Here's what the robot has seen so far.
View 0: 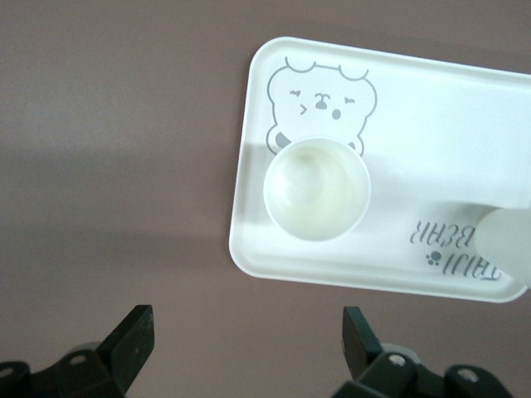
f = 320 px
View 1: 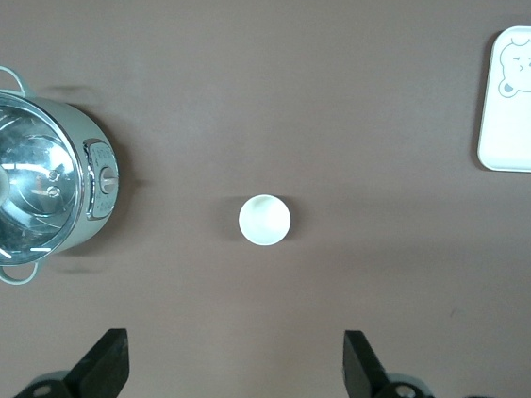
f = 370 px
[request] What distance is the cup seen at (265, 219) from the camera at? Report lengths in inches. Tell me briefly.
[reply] The depth is 21.5 inches.
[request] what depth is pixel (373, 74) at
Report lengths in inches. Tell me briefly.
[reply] 23.5 inches or so.
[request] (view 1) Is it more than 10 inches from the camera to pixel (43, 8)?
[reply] yep
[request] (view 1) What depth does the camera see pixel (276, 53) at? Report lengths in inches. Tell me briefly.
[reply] 23.5 inches.
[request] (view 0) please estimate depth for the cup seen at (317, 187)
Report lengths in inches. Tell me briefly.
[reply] I'd say 12.2 inches.
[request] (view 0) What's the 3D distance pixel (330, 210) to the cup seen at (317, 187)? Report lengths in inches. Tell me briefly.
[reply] It's about 1.1 inches.
